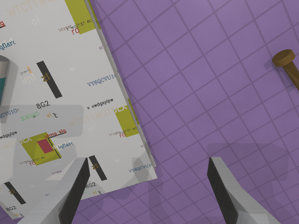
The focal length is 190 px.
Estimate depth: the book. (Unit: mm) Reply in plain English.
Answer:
The book sits 159 mm from the camera.
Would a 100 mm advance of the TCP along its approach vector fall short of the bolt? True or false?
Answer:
false
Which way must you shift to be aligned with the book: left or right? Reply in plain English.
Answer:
In the photo, the book is found to the left of the gripper.
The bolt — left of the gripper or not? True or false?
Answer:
false
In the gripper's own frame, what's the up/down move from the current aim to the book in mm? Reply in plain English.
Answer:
To bring the jaws onto the book vertically in the wrist view, the gripper should travel 11 mm up.
